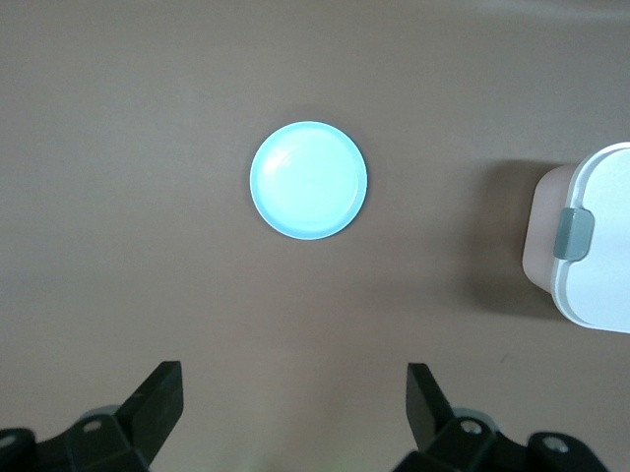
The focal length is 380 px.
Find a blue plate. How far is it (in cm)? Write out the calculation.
Pixel: (308, 180)
Opposite edges: (309, 121), (309, 239)
Span in the image = 239 - 121 = 118 px
True span: about 18.6 cm
Depth = focal length * true span / span in the image = 380 * 18.6 / 118 = 59.9 cm
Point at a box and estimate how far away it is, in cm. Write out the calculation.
Pixel: (590, 241)
Opposite edges: (576, 165), (576, 323)
Span in the image = 323 - 165 = 158 px
True span: about 20.2 cm
Depth = focal length * true span / span in the image = 380 * 20.2 / 158 = 48.6 cm
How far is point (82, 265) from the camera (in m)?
0.652
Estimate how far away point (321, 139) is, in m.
0.604
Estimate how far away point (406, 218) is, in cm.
62.9
